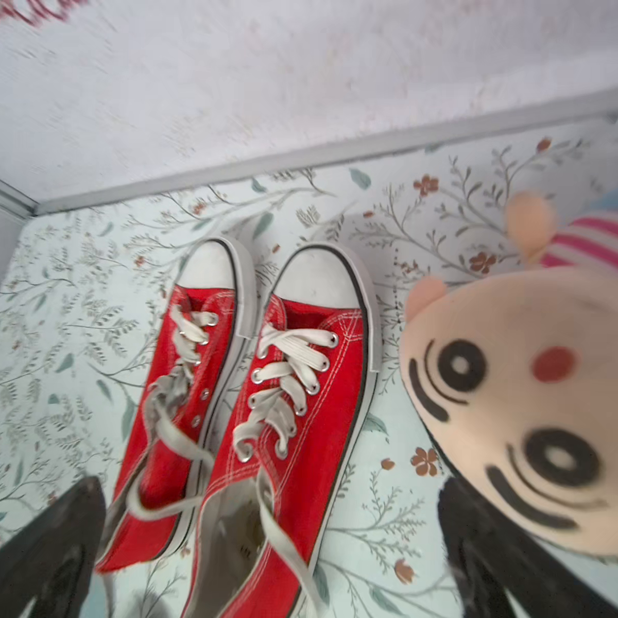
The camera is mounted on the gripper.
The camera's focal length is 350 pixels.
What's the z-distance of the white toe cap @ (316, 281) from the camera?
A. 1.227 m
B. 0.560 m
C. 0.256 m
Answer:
C
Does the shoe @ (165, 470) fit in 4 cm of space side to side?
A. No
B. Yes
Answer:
A
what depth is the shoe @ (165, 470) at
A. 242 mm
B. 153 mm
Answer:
A
